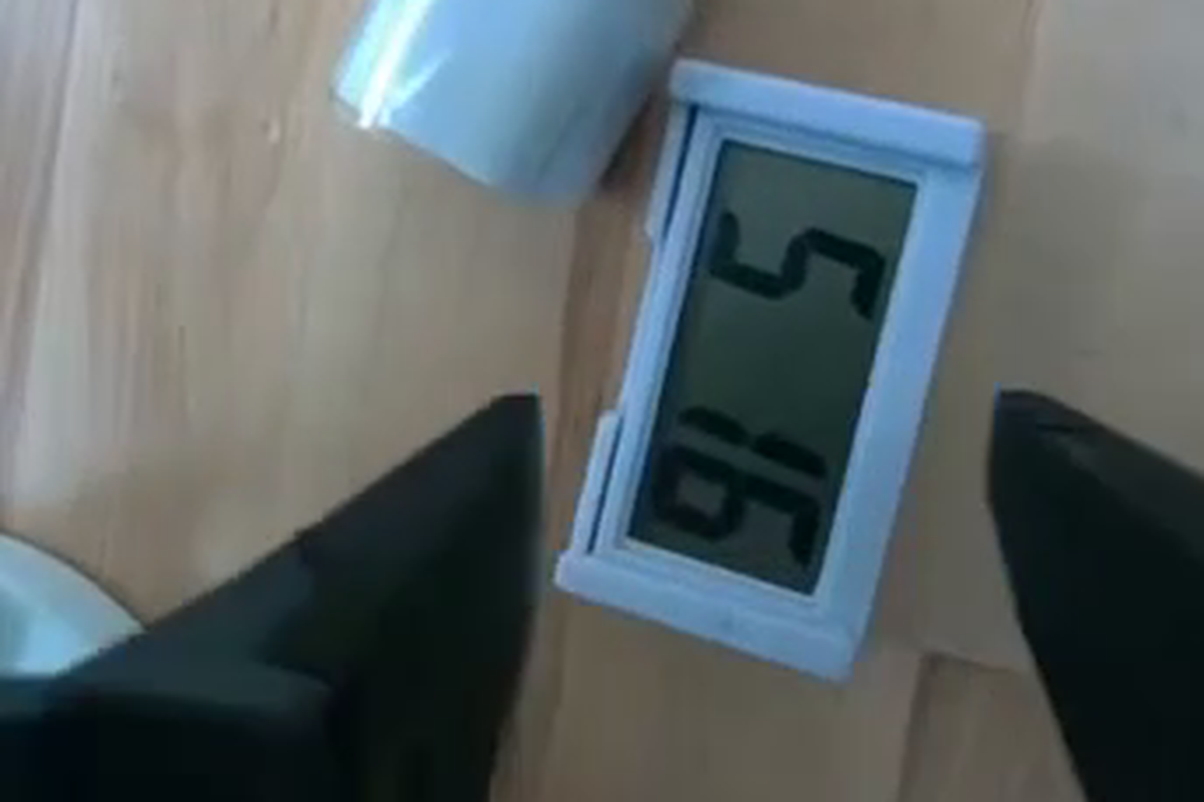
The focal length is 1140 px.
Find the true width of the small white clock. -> 0.034 metres
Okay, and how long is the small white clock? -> 0.063 metres
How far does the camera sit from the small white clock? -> 0.130 metres
